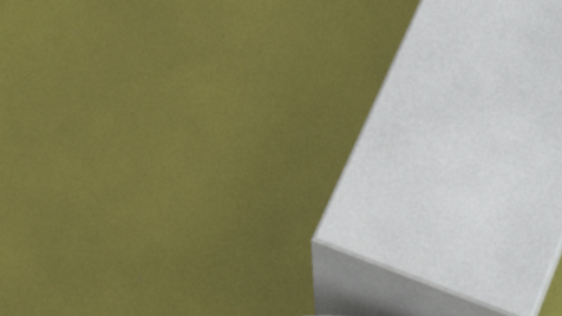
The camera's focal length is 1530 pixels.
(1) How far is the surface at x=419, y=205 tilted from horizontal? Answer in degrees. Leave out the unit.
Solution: 0
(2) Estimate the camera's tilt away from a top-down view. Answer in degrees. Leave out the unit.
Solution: 25
